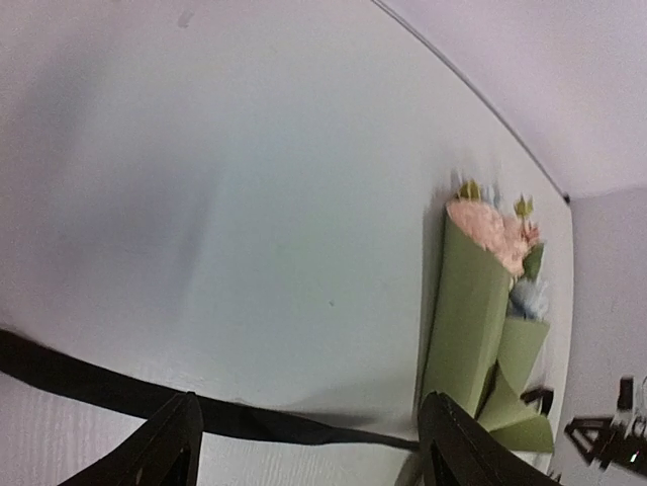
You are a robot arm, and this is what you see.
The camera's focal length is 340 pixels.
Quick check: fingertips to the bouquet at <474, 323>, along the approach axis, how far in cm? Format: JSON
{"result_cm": 16.5}

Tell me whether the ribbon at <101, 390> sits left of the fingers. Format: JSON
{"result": true}

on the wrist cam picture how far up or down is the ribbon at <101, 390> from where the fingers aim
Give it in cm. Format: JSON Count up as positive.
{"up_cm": -7.0}

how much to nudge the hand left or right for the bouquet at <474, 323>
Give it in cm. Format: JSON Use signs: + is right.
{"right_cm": 14.7}

